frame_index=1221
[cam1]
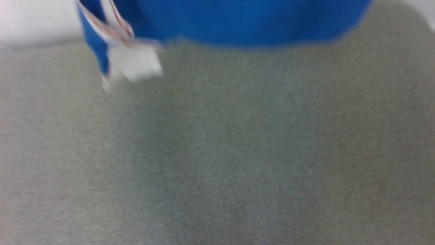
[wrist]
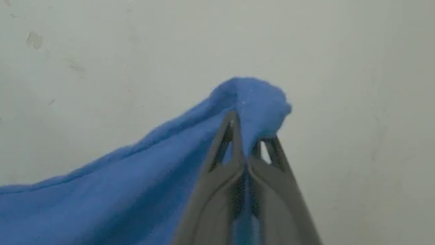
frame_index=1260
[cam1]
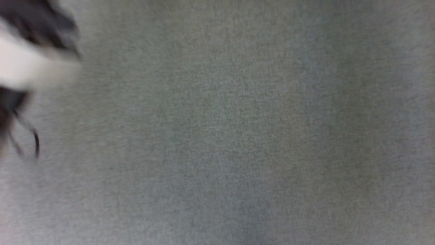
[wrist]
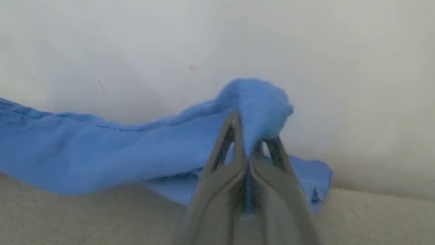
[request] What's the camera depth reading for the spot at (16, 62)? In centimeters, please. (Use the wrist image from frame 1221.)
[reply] 33.4 centimeters
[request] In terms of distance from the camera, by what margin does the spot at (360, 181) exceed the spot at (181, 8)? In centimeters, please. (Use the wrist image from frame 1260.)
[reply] 7.1 centimeters
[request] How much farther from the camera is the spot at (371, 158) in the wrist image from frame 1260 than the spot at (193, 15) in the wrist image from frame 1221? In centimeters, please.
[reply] 5.3 centimeters
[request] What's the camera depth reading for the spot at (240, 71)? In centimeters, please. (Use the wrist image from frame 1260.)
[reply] 31.9 centimeters
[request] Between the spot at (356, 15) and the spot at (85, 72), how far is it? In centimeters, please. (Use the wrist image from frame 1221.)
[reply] 24.9 centimeters
